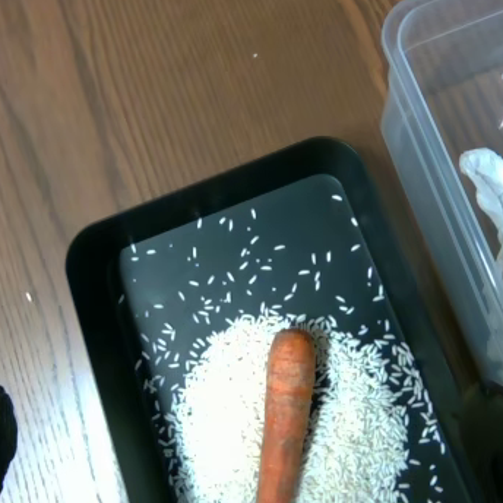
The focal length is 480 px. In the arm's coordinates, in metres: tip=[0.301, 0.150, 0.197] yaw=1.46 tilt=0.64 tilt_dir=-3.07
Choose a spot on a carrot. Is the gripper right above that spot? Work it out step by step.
Carrot: at (290, 386)
Where the gripper would land: (270, 354)
Offset right in the image ≈ 0.011 m
Offset up in the image ≈ -0.017 m
Image right, in the arm's axes = (cos(yaw), sin(yaw)) = (cos(1.46), sin(1.46)) = (0.111, 0.994)
Image up, in the arm's axes = (-sin(yaw), cos(yaw)) = (-0.994, 0.111)
Move = offset right × image right + offset up × image up = 0.011 × (0.111, 0.994) + (-0.017) × (-0.994, 0.111) = (0.018, 0.009) m
New position = tip + move = (0.301, 0.150) + (0.018, 0.009) = (0.319, 0.159) m
Length of the move = √(0.018² + 0.009²) = 0.02012 m
Lined up (within 0.02 m)? 0.02012 ≥ 0.02, so no
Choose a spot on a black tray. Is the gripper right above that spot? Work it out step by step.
Black tray: at (127, 280)
Where the gripper would land: (270, 354)
Offset right in the image ≈ -0.098 m
Offset up in the image ≈ 0.045 m
Image right, in the arm's axes = (cos(yaw), sin(yaw)) = (cos(1.46), sin(1.46)) = (0.111, 0.994)
Image up, in the arm's axes = (-sin(yaw), cos(yaw)) = (-0.994, 0.111)
Move = offset right × image right + offset up × image up = -0.098 × (0.111, 0.994) + 0.045 × (-0.994, 0.111) = (-0.056, -0.092) m
New position = tip + move = (0.301, 0.150) + (-0.056, -0.092) = (0.245, 0.058) m
Length of the move = √((-0.056)² + (-0.092)²) = 0.108 m
Lined up (within 0.02 m)? 0.108 ≥ 0.02, so no
